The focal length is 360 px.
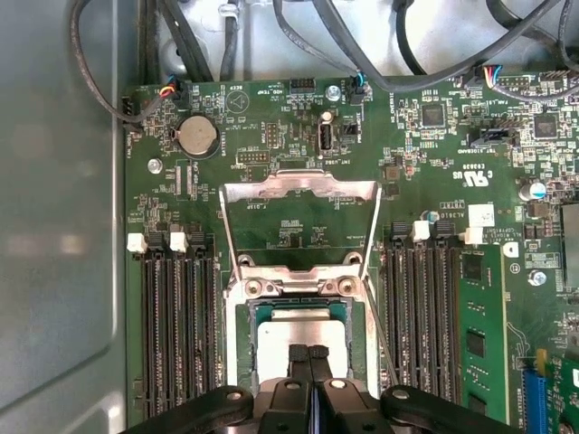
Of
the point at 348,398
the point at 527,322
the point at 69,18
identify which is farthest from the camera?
the point at 527,322

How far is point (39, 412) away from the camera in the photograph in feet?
0.411

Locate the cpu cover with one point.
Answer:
(298,188)

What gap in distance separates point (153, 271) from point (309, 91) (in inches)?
4.83

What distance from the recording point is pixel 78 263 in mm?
150

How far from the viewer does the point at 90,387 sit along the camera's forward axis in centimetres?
15.5

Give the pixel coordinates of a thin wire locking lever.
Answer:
(375, 316)

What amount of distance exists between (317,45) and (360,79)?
52 mm

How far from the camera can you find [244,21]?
8.10 inches

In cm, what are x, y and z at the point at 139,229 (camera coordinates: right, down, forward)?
(-7.7, 0.4, 18.6)

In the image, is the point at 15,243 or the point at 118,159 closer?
the point at 15,243

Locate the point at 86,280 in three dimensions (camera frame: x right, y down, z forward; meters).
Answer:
(-0.088, 0.026, 0.156)

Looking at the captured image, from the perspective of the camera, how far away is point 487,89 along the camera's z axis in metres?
0.186

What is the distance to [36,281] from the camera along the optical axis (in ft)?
0.414

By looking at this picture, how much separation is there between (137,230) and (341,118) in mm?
121

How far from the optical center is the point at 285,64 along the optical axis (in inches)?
8.01

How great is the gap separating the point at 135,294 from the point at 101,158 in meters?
0.069

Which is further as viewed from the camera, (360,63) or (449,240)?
(449,240)

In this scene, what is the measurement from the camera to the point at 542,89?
0.186m
